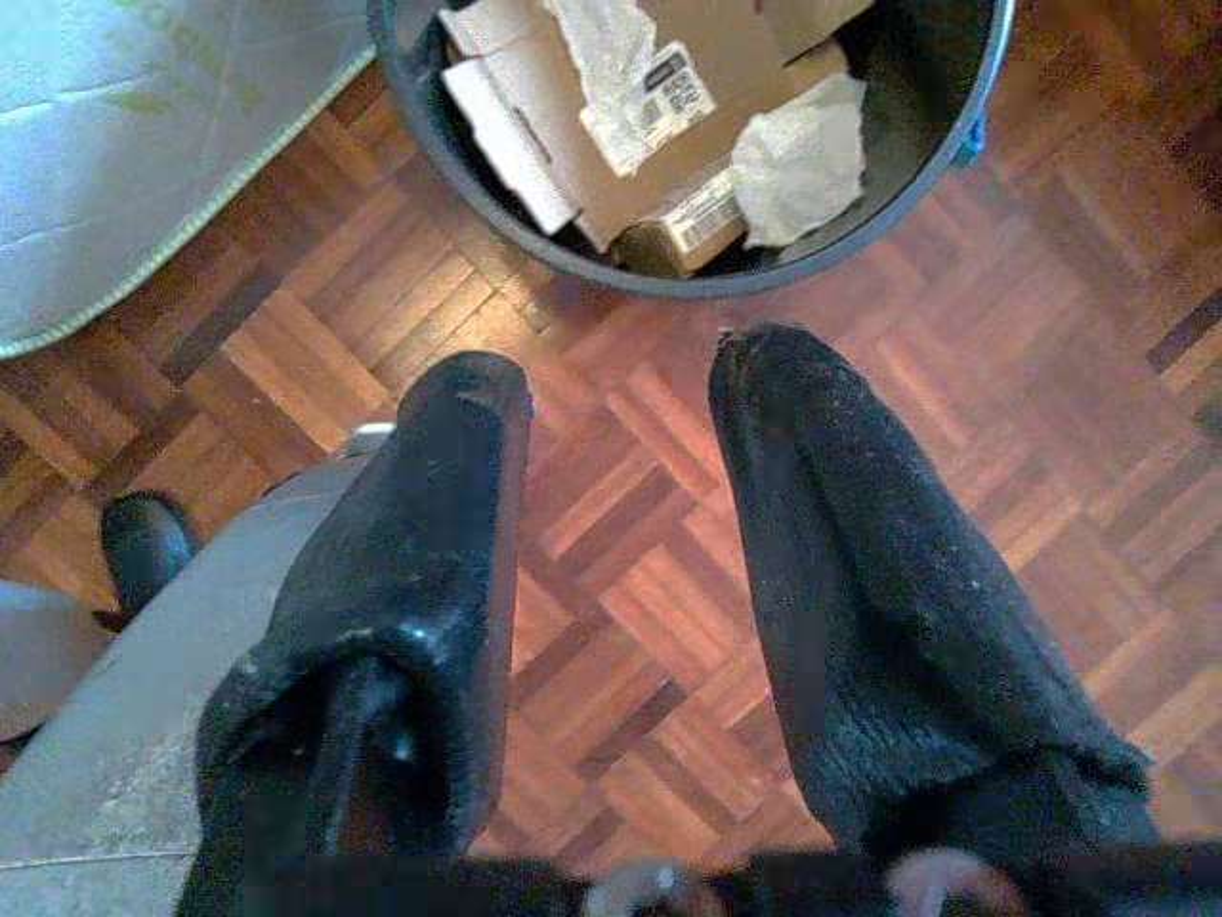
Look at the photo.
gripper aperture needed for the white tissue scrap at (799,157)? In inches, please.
2.9 in

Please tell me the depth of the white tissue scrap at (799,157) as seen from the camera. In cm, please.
43.5 cm

